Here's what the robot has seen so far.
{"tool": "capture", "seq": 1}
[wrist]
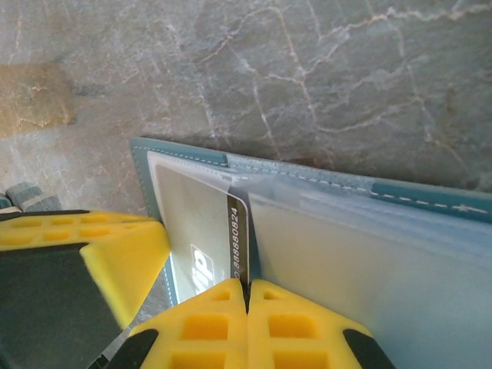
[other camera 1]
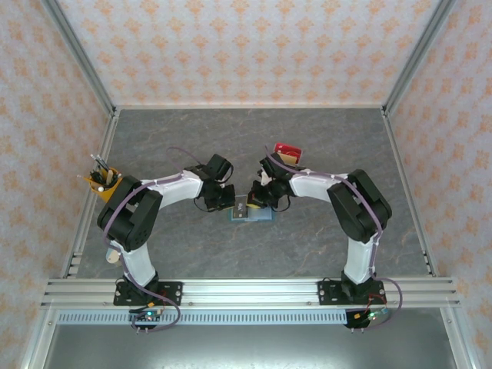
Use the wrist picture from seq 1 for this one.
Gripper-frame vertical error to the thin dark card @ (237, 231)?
up by 18 millimetres
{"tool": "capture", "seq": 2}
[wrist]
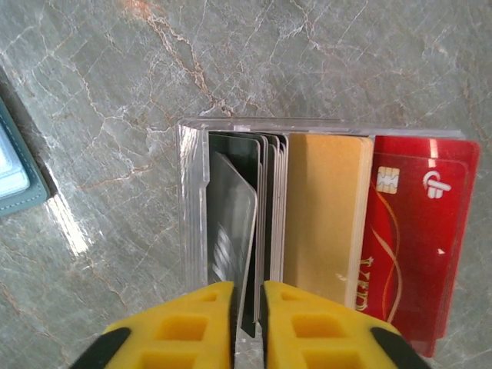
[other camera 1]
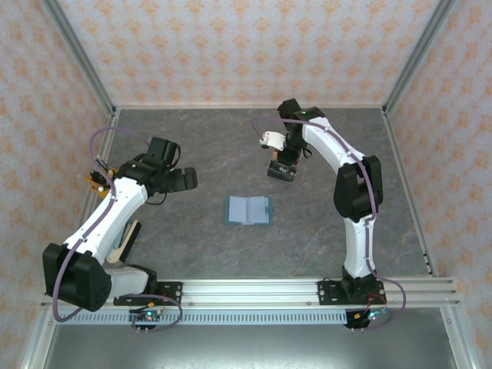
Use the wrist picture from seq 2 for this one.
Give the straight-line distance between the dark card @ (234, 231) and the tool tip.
38 millimetres
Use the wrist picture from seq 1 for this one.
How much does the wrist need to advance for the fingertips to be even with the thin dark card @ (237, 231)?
9 millimetres
